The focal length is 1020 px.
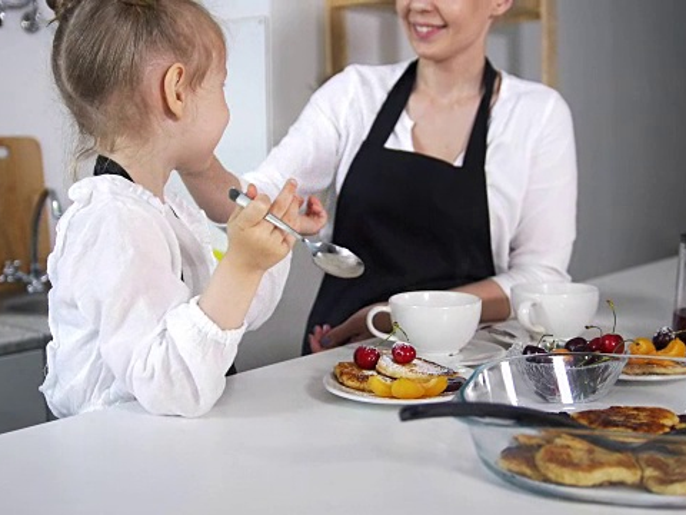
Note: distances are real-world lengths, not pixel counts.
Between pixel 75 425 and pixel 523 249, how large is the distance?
3.30ft

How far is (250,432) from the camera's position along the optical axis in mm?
930

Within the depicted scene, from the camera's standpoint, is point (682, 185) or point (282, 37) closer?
point (282, 37)

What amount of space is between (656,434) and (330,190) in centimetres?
118

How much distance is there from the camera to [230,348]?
1016mm

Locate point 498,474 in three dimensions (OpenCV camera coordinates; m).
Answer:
(0.12, 0.17, 0.79)

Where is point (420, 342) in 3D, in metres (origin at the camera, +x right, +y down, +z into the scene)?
(0.09, 0.10, 1.18)

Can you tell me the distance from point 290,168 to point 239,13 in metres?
0.73

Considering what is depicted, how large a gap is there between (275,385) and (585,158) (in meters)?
2.68

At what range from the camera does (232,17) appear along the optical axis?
2356 mm

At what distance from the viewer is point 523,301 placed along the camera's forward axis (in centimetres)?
125

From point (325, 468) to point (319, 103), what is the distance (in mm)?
1112

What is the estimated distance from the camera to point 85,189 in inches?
42.6

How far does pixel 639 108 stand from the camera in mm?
3950

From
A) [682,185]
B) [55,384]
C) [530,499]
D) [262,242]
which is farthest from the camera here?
[682,185]

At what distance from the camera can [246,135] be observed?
2334 millimetres

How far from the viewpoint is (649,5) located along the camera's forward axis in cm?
398

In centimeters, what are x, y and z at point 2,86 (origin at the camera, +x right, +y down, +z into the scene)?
(-81, -41, 241)

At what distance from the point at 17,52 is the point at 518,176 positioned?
52.4 inches

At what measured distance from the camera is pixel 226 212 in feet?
4.71

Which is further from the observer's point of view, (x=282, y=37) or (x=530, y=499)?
(x=282, y=37)

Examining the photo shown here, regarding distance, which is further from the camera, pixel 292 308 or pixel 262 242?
pixel 292 308

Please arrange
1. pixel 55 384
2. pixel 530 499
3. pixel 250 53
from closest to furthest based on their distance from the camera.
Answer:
pixel 530 499
pixel 55 384
pixel 250 53
